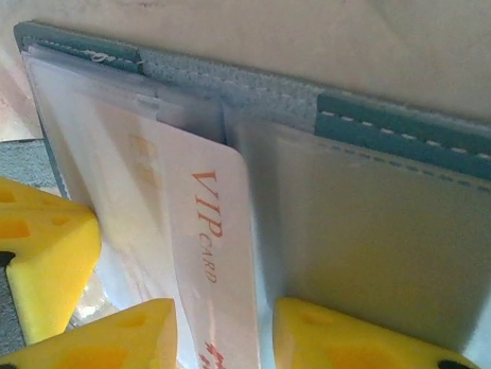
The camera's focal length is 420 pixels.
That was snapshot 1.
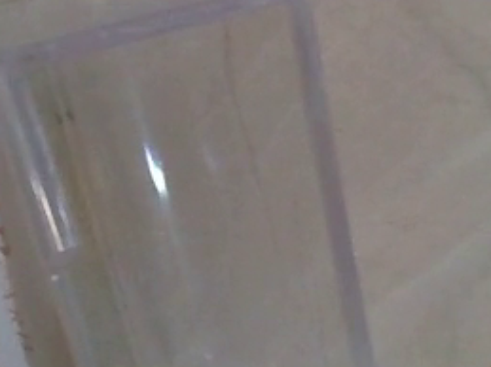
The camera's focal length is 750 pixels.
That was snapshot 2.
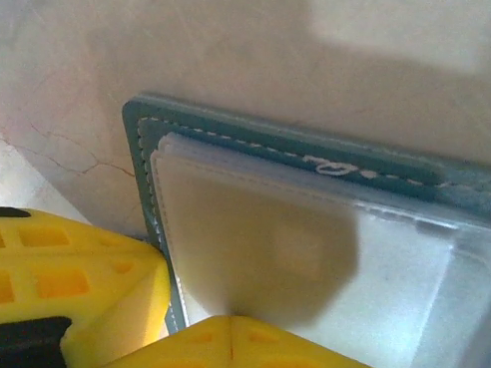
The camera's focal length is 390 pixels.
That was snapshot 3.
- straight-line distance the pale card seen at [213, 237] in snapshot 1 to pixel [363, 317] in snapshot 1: 0.033 metres
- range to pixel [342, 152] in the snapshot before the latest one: 0.163 metres
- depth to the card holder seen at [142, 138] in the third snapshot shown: 0.079 metres
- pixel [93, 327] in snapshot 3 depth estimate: 0.065 metres
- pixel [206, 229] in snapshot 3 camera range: 0.079 metres
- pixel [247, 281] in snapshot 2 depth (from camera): 0.162 metres
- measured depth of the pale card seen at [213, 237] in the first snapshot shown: 0.087 metres
